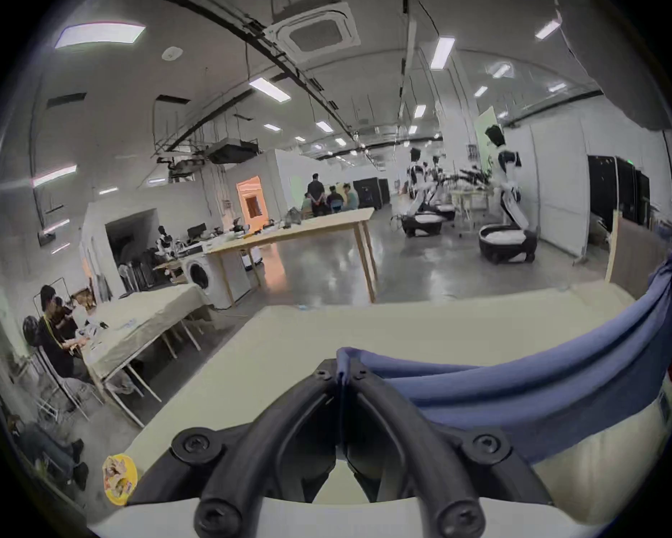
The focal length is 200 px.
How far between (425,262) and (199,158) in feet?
24.386

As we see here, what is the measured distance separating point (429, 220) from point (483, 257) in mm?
1282

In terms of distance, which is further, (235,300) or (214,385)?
(235,300)

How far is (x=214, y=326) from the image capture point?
1611 millimetres

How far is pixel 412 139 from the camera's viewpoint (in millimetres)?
6271

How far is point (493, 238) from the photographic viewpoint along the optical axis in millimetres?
1782

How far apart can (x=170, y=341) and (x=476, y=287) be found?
10.377 feet

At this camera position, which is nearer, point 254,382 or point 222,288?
point 254,382

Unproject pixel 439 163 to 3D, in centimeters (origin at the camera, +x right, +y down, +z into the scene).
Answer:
(228.7, -234.7, 377.4)

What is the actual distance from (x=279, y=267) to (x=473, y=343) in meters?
3.356

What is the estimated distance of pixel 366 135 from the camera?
692.2 cm

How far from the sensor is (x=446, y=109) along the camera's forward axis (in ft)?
12.171

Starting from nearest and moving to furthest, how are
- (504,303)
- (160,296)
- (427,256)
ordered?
(504,303) < (160,296) < (427,256)

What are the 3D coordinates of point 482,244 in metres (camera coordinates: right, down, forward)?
(1.687, -0.289, 1.957)

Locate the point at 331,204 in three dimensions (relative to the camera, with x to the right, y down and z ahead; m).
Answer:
(-0.144, -1.944, 5.952)

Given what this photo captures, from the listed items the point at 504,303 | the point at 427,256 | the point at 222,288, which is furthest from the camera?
the point at 427,256

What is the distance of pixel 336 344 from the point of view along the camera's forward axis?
2.277 ft

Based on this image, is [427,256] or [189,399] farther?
[427,256]

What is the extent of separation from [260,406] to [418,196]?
3526mm

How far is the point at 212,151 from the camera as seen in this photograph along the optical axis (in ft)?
15.677

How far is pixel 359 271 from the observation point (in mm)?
2637

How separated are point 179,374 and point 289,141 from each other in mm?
8595

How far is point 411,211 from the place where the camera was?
331.4 cm
